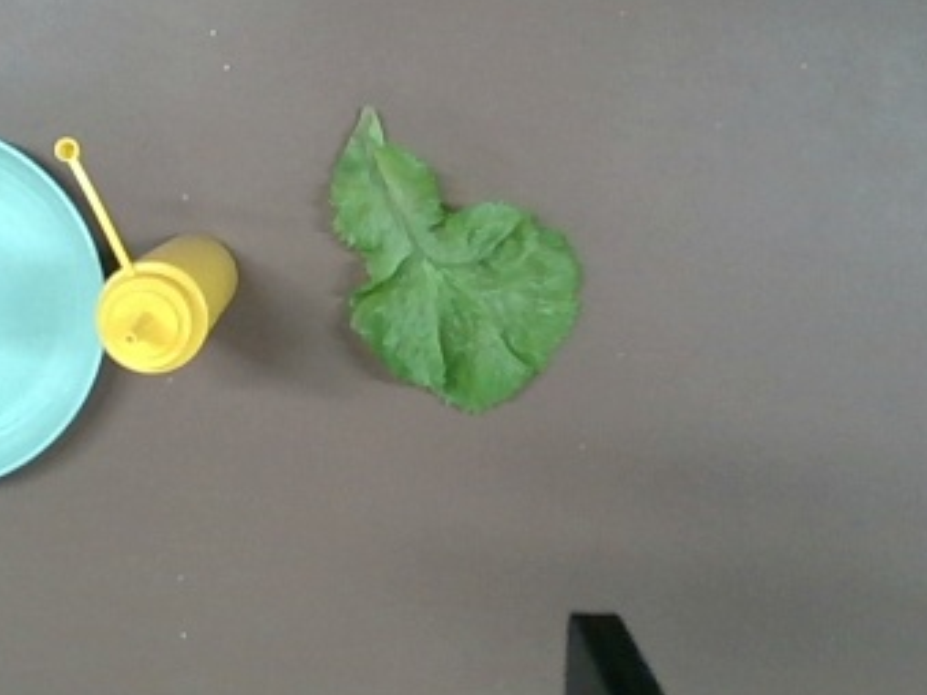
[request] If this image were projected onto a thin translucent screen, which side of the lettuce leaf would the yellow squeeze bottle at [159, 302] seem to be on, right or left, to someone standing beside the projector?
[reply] Left.
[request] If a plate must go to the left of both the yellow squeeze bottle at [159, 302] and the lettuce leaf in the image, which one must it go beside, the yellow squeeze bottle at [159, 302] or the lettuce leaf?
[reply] The yellow squeeze bottle.
